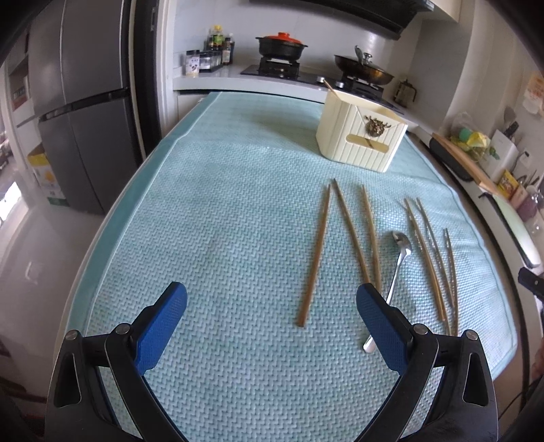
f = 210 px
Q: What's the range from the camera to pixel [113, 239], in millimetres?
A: 214mm.
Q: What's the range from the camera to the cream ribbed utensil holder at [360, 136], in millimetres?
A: 352mm.
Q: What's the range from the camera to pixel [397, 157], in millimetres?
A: 500mm.
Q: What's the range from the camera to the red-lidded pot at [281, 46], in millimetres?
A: 681mm.
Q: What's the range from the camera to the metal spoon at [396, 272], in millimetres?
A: 234mm.
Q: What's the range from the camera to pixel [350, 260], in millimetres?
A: 246mm.
